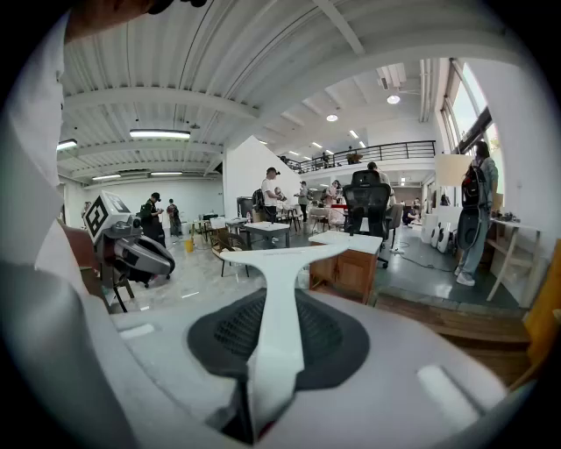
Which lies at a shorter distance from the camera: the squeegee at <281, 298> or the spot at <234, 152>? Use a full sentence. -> Of the squeegee at <281, 298> and the spot at <234, 152>, the one in front from the camera's view is the squeegee at <281, 298>.
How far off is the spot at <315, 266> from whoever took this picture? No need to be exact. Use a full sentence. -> The camera is separated from the spot at <315, 266> by 4 ft.
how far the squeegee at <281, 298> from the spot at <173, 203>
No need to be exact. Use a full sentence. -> Going straight from the squeegee at <281, 298> to the spot at <173, 203> covers 22 ft.
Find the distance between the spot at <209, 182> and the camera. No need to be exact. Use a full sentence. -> The distance between the lens and the spot at <209, 182> is 18 ft.
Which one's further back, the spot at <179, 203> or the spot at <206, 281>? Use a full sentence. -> Looking at the spot at <179, 203> and the spot at <206, 281>, the one further back is the spot at <179, 203>.
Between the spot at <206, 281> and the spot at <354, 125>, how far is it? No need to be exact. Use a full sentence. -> The distance from the spot at <354, 125> to the spot at <206, 281> is 26 ft.
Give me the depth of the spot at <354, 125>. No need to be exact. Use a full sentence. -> Seen from the camera, the spot at <354, 125> lies at a depth of 16 ft.
